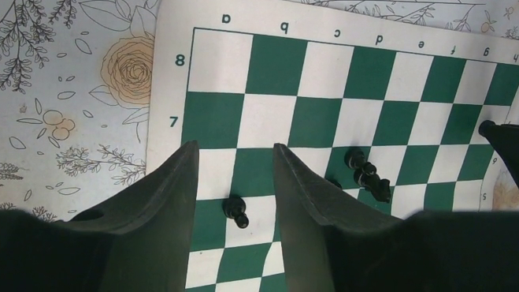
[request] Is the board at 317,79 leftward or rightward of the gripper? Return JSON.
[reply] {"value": "right"}
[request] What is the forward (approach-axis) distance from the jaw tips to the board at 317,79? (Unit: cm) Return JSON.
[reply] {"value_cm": 7.7}
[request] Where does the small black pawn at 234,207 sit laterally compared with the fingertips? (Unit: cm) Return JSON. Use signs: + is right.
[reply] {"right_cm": -0.3}
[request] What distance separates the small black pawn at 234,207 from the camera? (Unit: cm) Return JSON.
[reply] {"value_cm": 22.6}
